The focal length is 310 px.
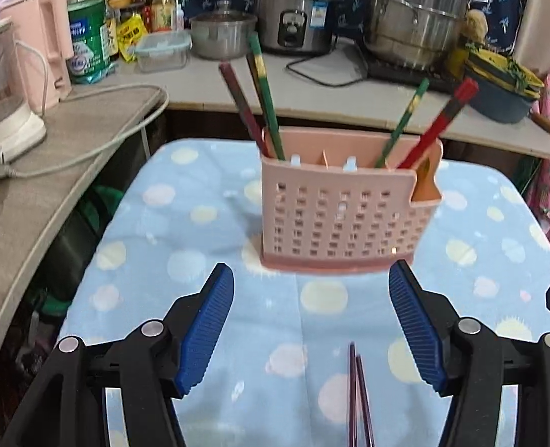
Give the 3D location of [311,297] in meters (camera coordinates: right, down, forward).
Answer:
(0.038, 0.080, 0.325)

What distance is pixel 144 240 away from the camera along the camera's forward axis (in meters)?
0.37

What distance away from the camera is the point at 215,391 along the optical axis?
0.25 m

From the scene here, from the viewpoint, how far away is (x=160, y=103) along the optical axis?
531 mm

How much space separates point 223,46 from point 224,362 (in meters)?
0.73

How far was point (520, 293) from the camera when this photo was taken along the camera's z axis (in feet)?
1.01

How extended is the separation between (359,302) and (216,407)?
0.18 metres

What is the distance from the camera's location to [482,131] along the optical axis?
562 mm

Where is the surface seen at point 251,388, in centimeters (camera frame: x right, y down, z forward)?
(-2.5, 15.2, 25.6)

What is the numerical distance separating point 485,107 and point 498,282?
52.9cm

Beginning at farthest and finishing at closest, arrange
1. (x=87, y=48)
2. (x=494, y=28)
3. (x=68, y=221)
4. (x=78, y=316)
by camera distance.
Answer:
(x=494, y=28), (x=87, y=48), (x=68, y=221), (x=78, y=316)

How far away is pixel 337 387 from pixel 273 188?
0.19 metres

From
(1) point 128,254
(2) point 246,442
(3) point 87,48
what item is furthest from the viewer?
(3) point 87,48

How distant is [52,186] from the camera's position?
0.33 metres

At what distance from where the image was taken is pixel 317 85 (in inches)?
25.13

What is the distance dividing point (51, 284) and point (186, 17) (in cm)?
102.3

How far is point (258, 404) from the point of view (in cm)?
24.6

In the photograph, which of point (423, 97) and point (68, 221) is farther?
point (423, 97)

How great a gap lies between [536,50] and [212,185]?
1.17m

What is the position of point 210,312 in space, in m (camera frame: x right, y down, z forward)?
(-0.022, 0.030, 0.100)

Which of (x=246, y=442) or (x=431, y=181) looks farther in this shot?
(x=431, y=181)

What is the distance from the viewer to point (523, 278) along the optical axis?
32.5cm

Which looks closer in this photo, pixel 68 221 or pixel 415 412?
pixel 415 412
